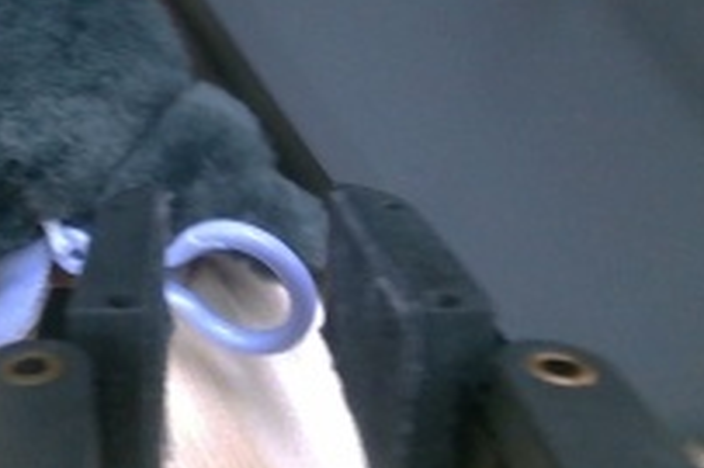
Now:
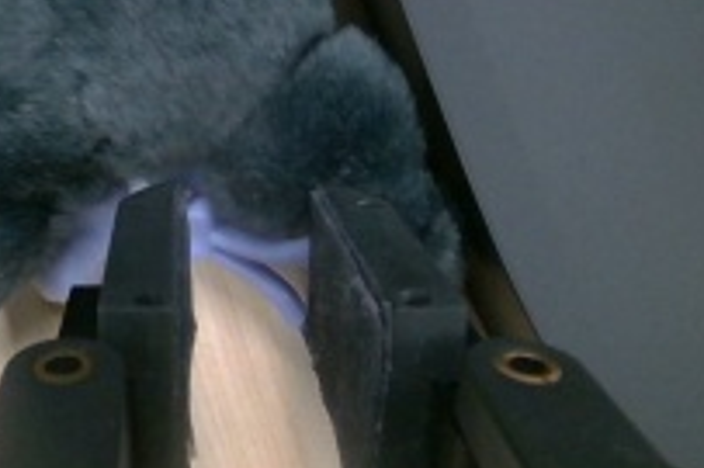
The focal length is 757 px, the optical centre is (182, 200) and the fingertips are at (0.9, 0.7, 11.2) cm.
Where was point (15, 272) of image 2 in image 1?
out of view
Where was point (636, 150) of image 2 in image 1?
[453, 153]
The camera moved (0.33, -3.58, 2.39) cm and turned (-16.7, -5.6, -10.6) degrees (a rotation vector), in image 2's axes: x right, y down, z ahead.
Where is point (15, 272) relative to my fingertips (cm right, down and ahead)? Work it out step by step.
Match in image 1: out of view, so can't triangulate
Estimated depth ~ 11.9 cm
Right of the camera = (x - centre x) * depth / focal length = (15 - 182) * 11.9 / 757 = -2.6 cm
Down from the camera = (y - centre y) * depth / focal length = (272 - 200) * 11.9 / 757 = 1.1 cm
From the fingertips = (right, down, depth) - fingertips = (-2.6, 1.1, 11.9) - (0.9, 0.7, 11.2) = (-3.5, 0.4, 0.7) cm
Between the fingers? maybe
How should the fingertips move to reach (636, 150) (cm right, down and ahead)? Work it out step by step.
Match in image 1: (453, 153)
Lens distortion: small
Corrected for the turn = (453, 153) rotated by (16.7, 5.6, 10.6) degrees = (584, -20)
Parallax in y = -20 - 150 = -170 px
Pixels from centre = -20 - 200 = -220 px
Depth = (focal length * move down - pixels from centre * move ahead) / parallax = (757 * (-3.58) - (-220) * 2.39) / (-170) = (-2710.06 - (-525.8)) / (-170) = -2184.26 / (-170) = 12.8 cm
Right of the camera = (x - centre x) * depth / focal length = (636 - 182) * 12.8 / 757 = 7.7 cm
Down from the camera = (y - centre y) * depth / focal length = (150 - 200) * 12.8 / 757 = -0.8 cm
From the fingertips = (right, down, depth) - fingertips = (7.7, -0.8, 12.8) - (0.9, 0.7, 11.2) = (6.8, -1.5, 1.6) cm
Between the fingers? no
